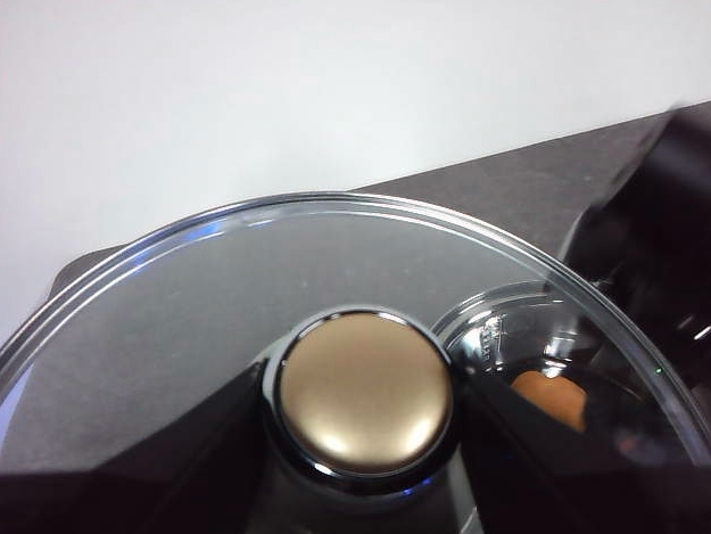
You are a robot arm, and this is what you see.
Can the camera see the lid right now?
Yes
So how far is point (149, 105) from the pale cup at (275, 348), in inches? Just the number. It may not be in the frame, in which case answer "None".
None
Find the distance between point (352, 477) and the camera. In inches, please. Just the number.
4
